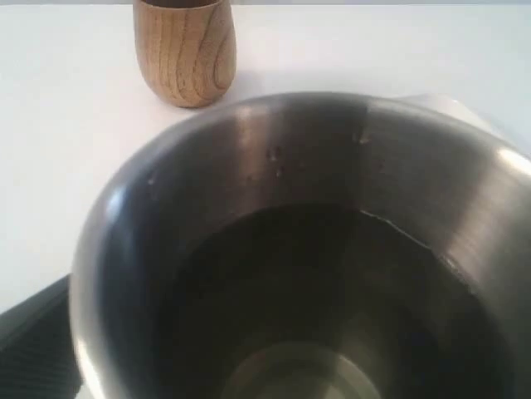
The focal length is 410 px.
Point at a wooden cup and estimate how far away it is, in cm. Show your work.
Pixel: (185, 39)
Opposite edges: (137, 53), (235, 53)
Size in the image = 235 - 137 = 98 px
Actual size: about 7.2 cm
Distance from the camera = focal length * actual size / size in the image = 410 * 7.2 / 98 = 30.1 cm
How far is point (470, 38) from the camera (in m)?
0.482
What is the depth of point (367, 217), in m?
0.119
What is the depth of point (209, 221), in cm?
11.1
